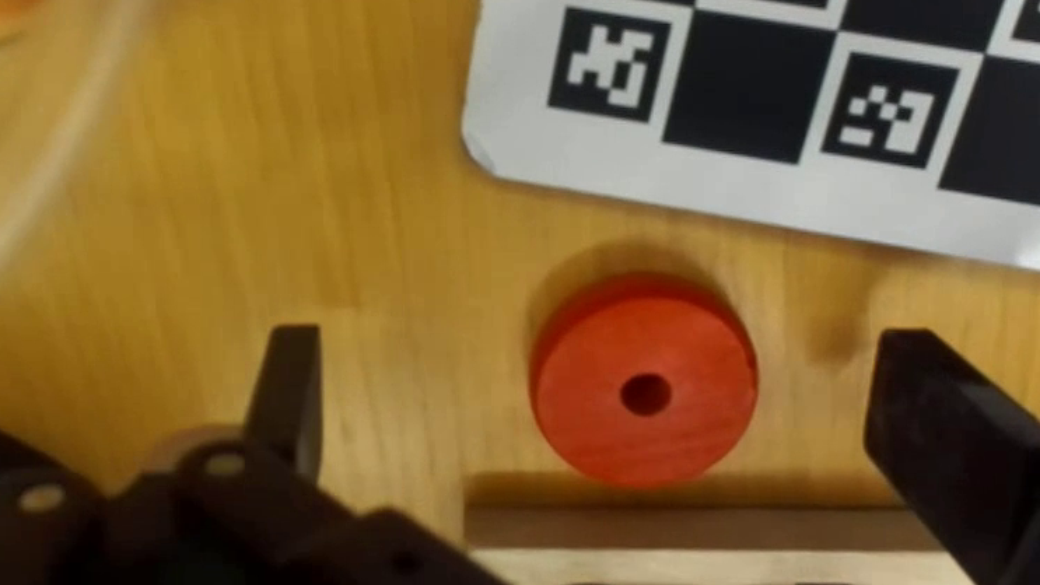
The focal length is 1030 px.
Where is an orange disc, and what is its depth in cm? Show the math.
Pixel: (641, 353)
Endpoints: (532, 382), (756, 382)
Span in pixels = 756 - 532 = 224 px
True span: about 3.5 cm
Distance from the camera = focal length * true span / span in pixels = 1030 * 3.5 / 224 = 16.1 cm
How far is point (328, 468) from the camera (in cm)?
18.7
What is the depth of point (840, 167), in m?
0.150
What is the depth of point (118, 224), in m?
0.171
